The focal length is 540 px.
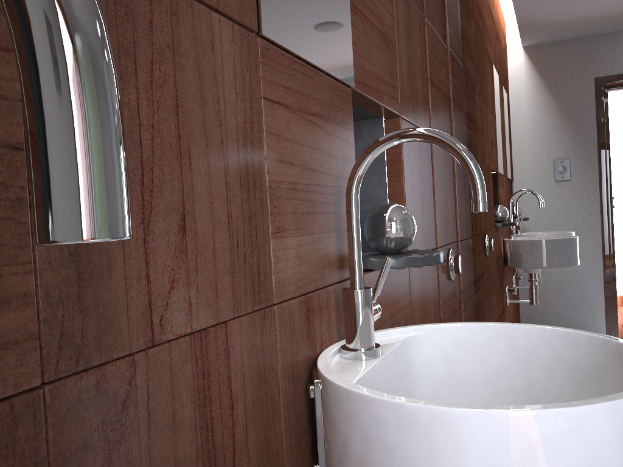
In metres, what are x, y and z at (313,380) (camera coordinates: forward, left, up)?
(0.66, 0.00, -0.18)

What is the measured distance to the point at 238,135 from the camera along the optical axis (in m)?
0.58

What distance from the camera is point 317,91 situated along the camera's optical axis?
785mm

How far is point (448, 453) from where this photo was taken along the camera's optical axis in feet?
1.67

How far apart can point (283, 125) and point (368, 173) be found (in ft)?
1.94

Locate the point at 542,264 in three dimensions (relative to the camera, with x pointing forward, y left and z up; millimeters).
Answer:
(1956, -837, -111)

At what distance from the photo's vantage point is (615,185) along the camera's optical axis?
1.85m

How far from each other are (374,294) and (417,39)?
0.86 metres

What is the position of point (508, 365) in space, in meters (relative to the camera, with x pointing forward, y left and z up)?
(0.86, -0.31, -0.21)

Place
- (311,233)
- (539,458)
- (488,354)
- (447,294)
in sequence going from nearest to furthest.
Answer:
(539,458) < (311,233) < (488,354) < (447,294)

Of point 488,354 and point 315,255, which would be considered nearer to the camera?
point 315,255

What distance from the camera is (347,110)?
0.90 m

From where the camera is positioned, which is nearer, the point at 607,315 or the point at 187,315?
the point at 187,315

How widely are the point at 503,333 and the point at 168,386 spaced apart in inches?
23.2

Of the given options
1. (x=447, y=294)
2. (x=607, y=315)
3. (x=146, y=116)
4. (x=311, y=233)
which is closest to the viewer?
(x=146, y=116)

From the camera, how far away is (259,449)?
1.94 ft

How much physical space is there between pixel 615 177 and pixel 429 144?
816mm

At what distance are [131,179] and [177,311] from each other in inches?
4.9

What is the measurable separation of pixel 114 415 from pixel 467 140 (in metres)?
1.86

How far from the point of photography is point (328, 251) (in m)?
0.79

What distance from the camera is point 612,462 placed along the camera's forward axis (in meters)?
0.50

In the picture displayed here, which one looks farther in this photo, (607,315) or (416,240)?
(607,315)

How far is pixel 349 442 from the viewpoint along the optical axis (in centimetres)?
59
